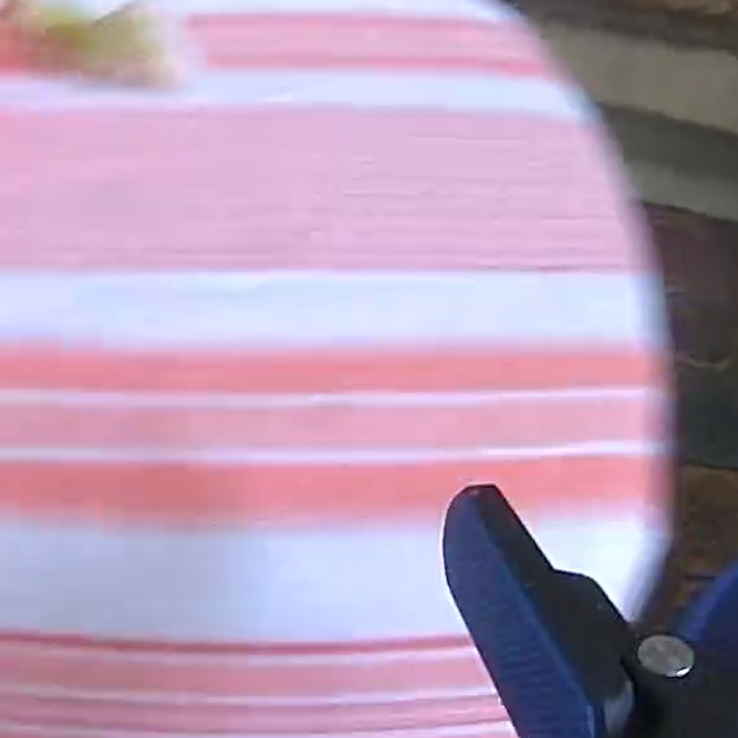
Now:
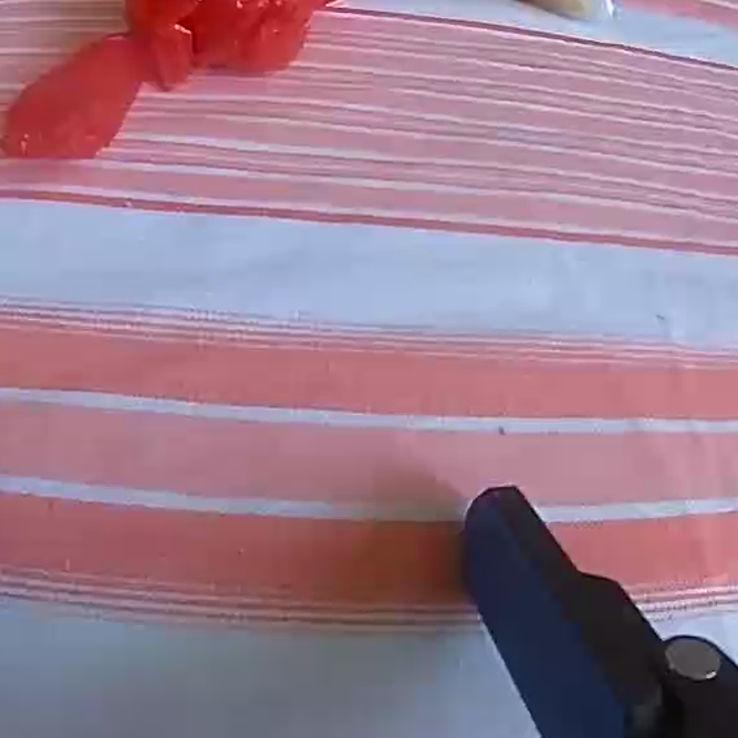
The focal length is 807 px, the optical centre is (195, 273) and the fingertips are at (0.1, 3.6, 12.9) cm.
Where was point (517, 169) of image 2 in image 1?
[57, 218]
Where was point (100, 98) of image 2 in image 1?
out of view
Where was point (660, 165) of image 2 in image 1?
[193, 202]
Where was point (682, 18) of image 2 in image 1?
[293, 71]
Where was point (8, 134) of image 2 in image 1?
out of view
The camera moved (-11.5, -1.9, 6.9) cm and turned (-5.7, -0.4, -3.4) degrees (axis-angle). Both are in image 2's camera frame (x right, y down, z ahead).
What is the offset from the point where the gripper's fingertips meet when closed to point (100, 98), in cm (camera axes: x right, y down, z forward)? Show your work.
Same point in image 1: out of view, so can't triangulate
Estimated depth ≈ 17.3 cm
Right of the camera = (x - centre x) × depth / focal length = (100 - 195) × 17.3 / 807 = -2.0 cm
Down from the camera = (y - centre y) × depth / focal length = (98 - 273) × 17.3 / 807 = -3.8 cm
Offset = (right, down, depth) - fingertips = (-2.0, -3.8, 17.3) - (0.1, 3.6, 12.9) = (-2.1, -7.4, 4.4) cm
Would the fingertips close on that exact spot? no
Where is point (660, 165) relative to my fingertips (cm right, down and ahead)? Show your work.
Same point in image 1: (193, 202)
Lens distortion: too large to triangulate
Estimated depth ≈ 17.9 cm
Right of the camera ≈ 11.8 cm
Down from the camera ≈ -2.7 cm
Offset = (right, down, depth) - fingertips = (11.8, -2.7, 17.9) - (0.1, 3.6, 12.9) = (11.7, -6.3, 5.0) cm
Would the fingertips close on that exact spot? no
